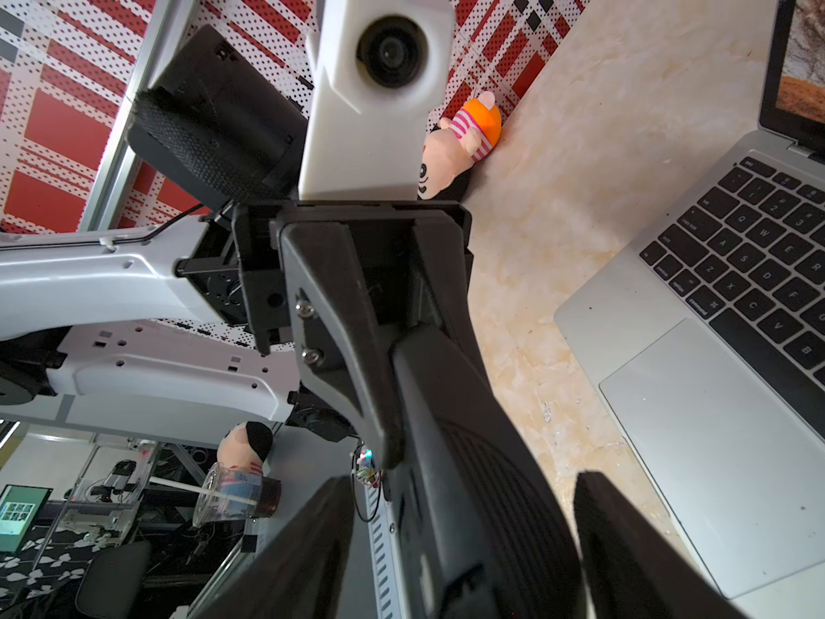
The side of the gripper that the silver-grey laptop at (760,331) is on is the right.
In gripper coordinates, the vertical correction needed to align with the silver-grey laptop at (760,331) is 2.5 centimetres down.
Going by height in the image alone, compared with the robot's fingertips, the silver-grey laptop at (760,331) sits higher.
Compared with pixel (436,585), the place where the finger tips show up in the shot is higher.
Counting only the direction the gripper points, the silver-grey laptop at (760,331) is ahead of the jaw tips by 12.9 centimetres.
